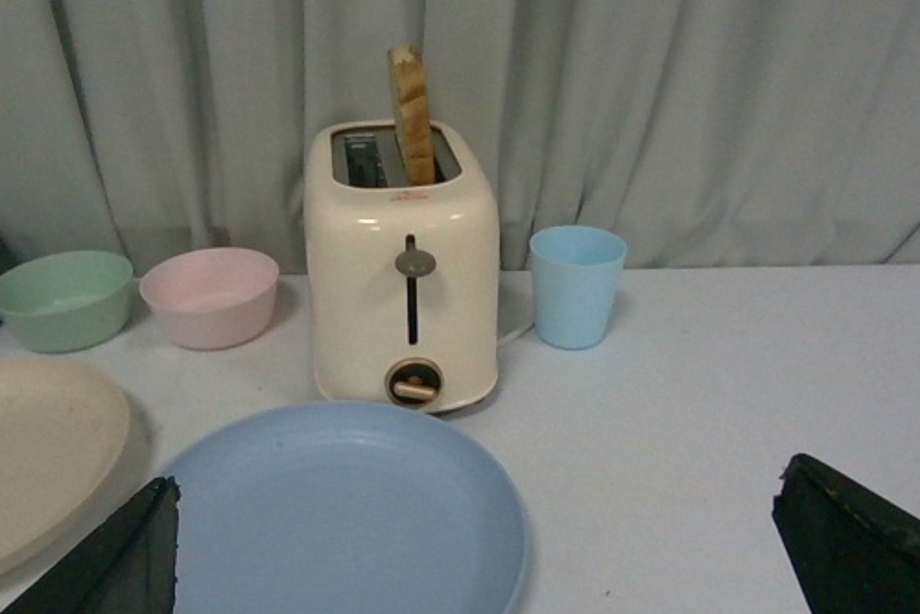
The light blue round matte plate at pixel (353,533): nearer than 200 millimeters to the end effector's fingertips? Write 1 for yes and 0 for no. Answer: 0
